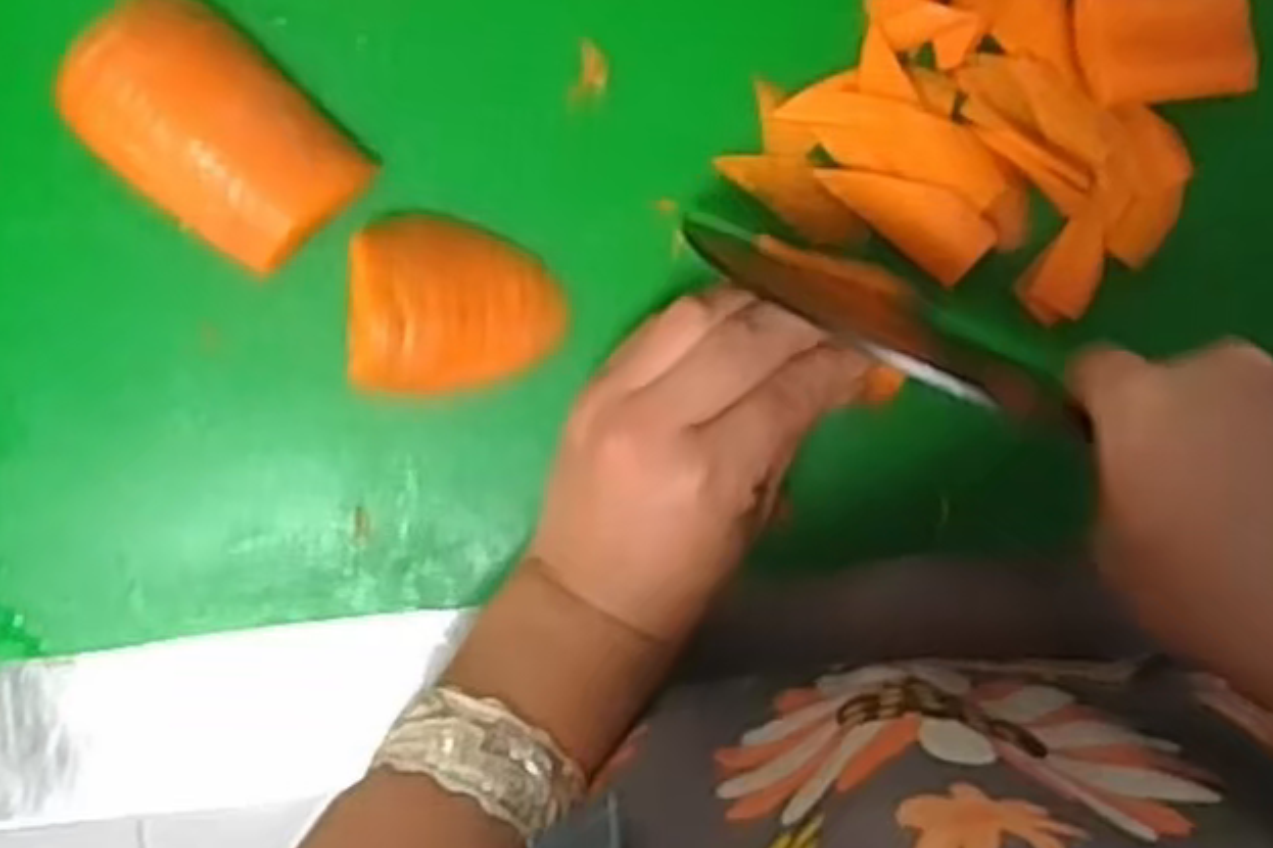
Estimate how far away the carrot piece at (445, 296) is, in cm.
45.4
